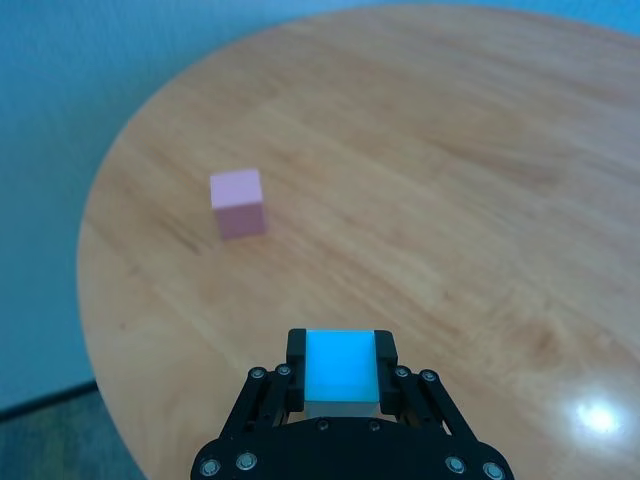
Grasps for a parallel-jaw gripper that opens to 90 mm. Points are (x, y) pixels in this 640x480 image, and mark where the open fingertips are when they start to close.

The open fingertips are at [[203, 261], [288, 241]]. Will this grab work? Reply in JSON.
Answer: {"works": false, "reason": "misses"}

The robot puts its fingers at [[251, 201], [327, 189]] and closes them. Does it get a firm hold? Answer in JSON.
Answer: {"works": false, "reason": "finger_hits_object"}

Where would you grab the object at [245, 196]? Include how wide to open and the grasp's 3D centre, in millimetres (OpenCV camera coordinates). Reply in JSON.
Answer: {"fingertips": [[201, 219], [281, 207]], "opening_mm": 53, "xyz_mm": [-49, -20, 260]}

